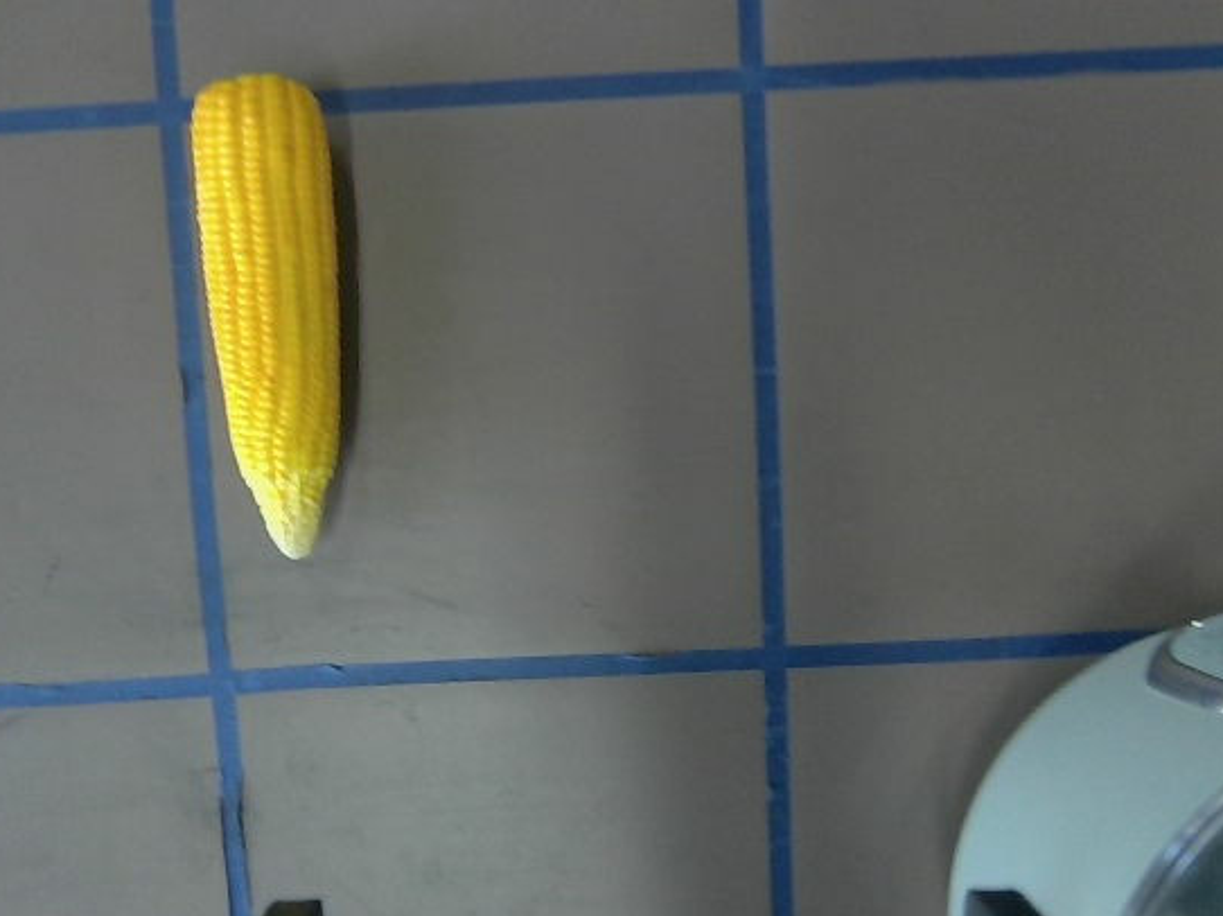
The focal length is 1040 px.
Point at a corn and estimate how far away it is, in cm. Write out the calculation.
Location: (260, 136)
Opposite edges: (255, 74), (288, 556)
Apparent span = √((288 - 255)² + (556 - 74)²) = 483 px
Real span ≈ 18.4 cm
Depth = focal length × real span / apparent span = 1040 × 18.4 / 483 = 39.6 cm
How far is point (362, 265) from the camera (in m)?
0.437
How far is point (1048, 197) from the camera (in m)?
0.427
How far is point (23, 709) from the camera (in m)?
0.456
